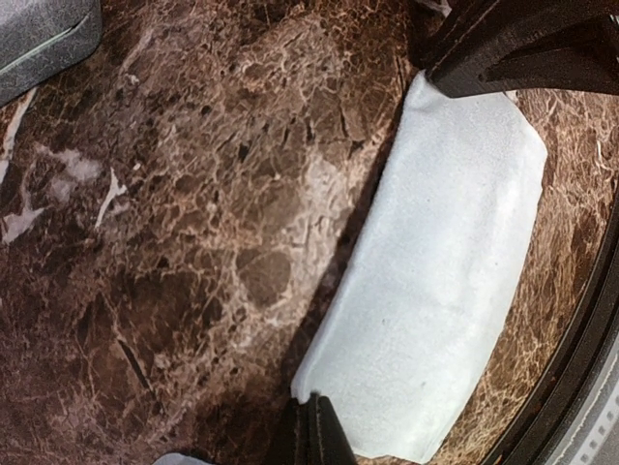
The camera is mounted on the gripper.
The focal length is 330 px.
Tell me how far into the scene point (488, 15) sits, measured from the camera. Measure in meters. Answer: 0.07 m
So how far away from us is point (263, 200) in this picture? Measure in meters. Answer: 0.09 m
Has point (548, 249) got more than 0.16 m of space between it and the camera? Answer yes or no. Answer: No
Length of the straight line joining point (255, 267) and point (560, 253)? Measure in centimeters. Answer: 13 cm
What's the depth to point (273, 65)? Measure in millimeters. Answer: 94 mm
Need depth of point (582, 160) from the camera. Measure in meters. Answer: 0.12 m
